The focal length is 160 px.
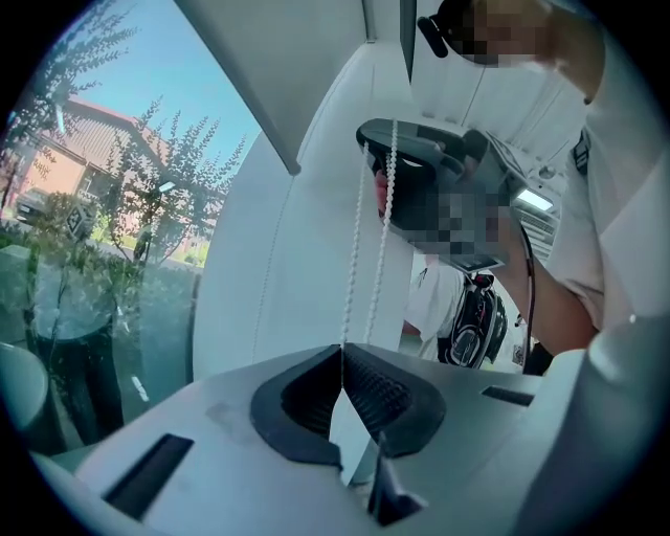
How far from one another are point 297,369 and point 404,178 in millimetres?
172

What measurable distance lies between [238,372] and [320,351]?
0.159 feet

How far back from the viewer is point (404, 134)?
10.4 cm

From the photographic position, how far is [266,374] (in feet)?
0.209

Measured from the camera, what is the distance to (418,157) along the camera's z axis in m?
0.108

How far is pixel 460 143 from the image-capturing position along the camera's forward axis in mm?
95

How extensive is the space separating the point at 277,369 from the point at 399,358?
6.4 cm

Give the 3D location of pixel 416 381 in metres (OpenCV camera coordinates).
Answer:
(0.034, 0.049, 0.055)

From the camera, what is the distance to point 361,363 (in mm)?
80

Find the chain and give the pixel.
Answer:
[351, 272]

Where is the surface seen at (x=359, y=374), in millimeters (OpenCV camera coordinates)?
(13, 62, 81)

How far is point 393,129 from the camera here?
10.7 centimetres

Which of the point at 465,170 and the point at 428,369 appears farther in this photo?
the point at 465,170

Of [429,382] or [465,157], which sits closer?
[429,382]

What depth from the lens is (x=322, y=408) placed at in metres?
0.075

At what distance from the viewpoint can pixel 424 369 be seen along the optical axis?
0.062m

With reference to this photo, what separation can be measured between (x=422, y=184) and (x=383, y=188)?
0.038m

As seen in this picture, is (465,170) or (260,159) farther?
(260,159)
